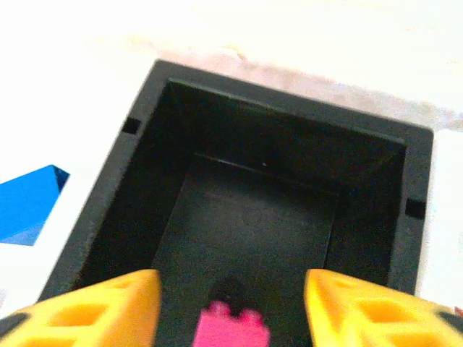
| the pink lego seen at (219, 329) offset from fingertips | 0.6 centimetres left / 5.3 centimetres down / 2.2 centimetres forward |
| jaw tips to the black container seen at (256, 184) forward along the gripper's pointing direction | 9.5 centimetres |
| remaining stroke from the fingertips to the blue lego seen at (30, 195) | 6.7 centimetres |
